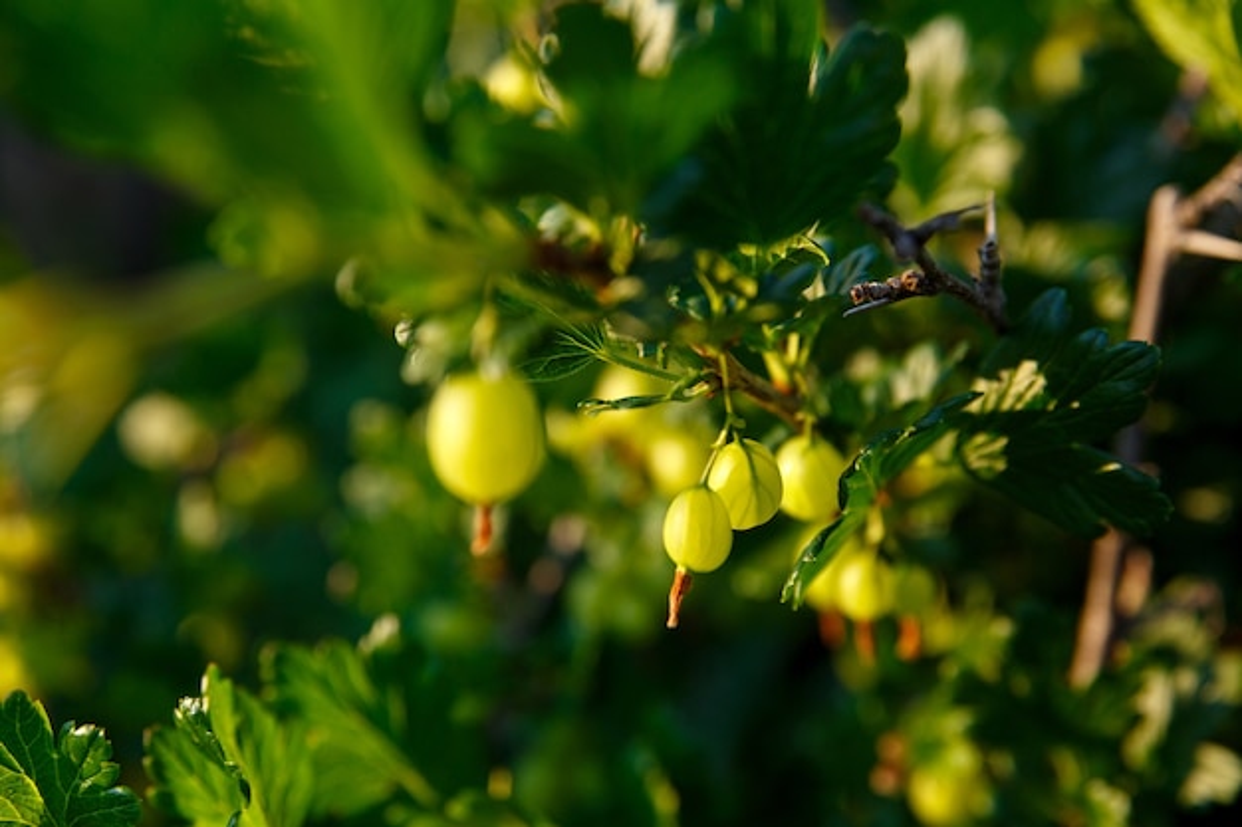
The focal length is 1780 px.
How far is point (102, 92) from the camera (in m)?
0.198
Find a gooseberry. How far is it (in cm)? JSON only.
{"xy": [695, 540], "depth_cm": 24.0}
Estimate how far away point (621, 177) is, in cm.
21.8
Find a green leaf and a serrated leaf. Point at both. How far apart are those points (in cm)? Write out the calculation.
Green leaf: at (1062, 423), depth ≈ 24.9 cm
Serrated leaf: at (790, 131), depth ≈ 23.9 cm
Offset across the image ≈ 5.5 cm
Depth offset = 24.9 − 23.9 = 1.0 cm
Straight-line distance = √(offset across the image² + depth offset²) = √(5.5² + 1.0²) = 5.6 cm
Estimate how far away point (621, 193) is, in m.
0.220
